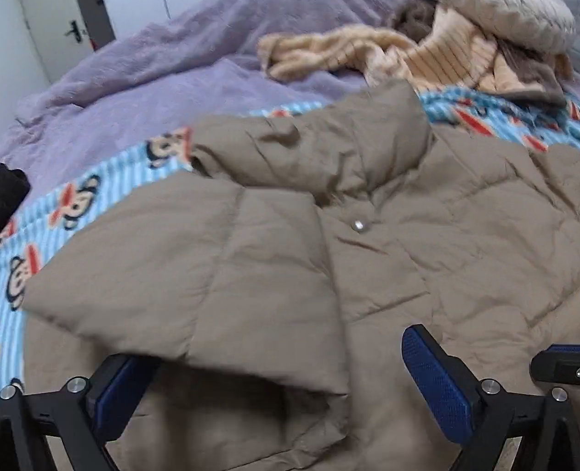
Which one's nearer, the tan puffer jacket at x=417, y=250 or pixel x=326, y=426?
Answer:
pixel x=326, y=426
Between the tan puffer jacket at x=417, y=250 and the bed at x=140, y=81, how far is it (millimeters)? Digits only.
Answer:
731
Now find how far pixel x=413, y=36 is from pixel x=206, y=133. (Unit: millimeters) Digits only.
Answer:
505
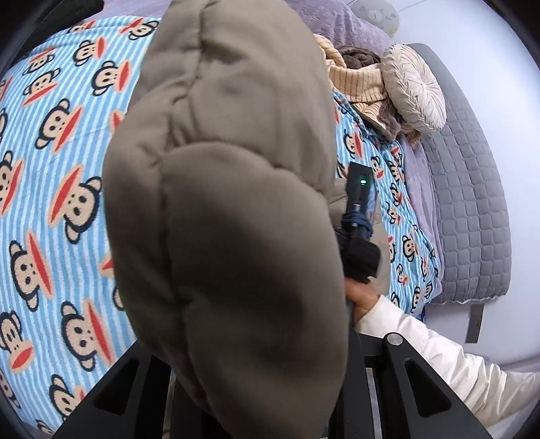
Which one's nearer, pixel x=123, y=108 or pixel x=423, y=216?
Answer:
pixel x=123, y=108
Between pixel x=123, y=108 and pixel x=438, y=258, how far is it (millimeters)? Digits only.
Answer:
952
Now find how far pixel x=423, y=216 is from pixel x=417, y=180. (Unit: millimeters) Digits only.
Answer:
138
